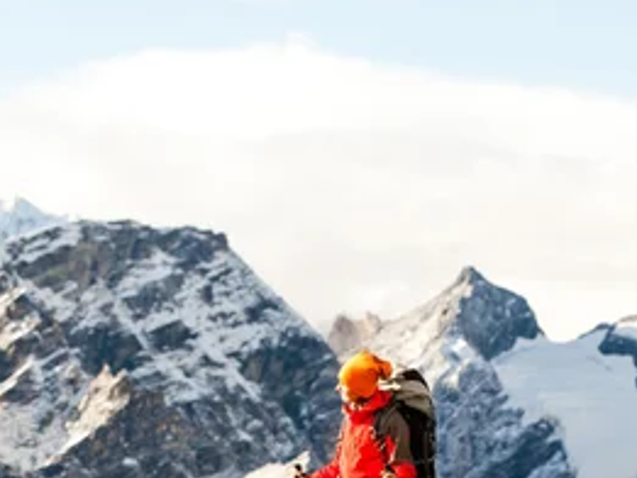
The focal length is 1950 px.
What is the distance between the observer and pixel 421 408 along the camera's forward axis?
25.4 meters

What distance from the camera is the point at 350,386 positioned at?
25156mm

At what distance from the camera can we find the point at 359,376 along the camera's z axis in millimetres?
25246

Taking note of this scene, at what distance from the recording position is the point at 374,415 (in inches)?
999

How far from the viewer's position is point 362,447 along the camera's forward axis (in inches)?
1001
